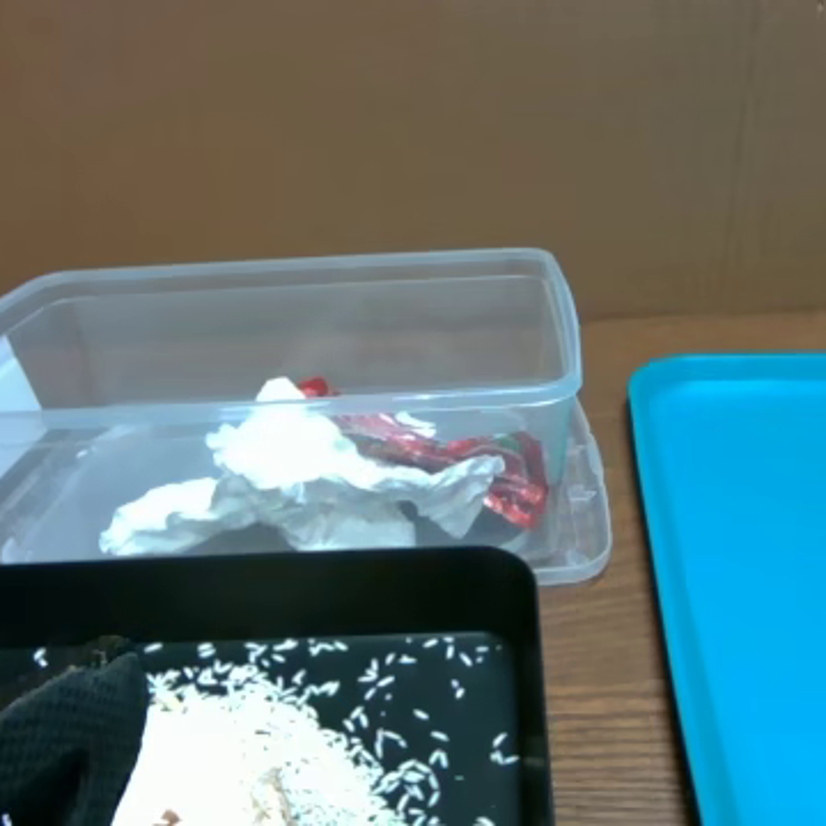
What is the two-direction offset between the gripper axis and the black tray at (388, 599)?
left by 5 centimetres and down by 14 centimetres
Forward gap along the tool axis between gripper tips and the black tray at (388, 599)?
around 18 centimetres
